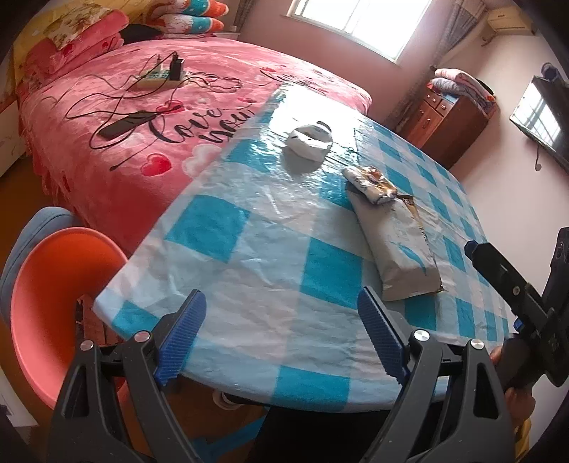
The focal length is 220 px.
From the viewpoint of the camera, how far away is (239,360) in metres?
0.120

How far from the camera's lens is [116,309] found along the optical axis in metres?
0.108

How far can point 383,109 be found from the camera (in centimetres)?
210.4

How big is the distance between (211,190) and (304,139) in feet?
0.444

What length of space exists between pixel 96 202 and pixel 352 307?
41.8cm

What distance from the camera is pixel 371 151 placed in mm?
357

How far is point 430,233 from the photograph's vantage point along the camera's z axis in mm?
274

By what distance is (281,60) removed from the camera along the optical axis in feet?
3.586

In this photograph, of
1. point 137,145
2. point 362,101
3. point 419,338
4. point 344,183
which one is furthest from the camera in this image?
point 362,101

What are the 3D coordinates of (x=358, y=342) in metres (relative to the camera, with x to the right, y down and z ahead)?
(0.061, 0.087, 0.150)

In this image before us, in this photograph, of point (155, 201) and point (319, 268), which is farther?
point (155, 201)

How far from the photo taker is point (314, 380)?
4.89 inches

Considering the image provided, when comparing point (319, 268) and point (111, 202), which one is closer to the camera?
point (319, 268)

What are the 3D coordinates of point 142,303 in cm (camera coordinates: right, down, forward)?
(-9.2, 4.7, 11.8)

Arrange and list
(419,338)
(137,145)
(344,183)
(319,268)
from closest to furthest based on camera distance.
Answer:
(419,338) < (319,268) < (344,183) < (137,145)

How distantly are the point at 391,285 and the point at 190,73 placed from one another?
33.77 inches

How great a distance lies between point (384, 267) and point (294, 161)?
0.159 meters

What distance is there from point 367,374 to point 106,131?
1.905 ft

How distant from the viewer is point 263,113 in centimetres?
32.4

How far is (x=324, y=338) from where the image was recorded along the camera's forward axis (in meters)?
0.145

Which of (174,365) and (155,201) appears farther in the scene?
(155,201)

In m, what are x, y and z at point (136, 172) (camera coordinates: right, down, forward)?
(-0.225, -0.093, 0.275)

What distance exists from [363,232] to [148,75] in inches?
30.39
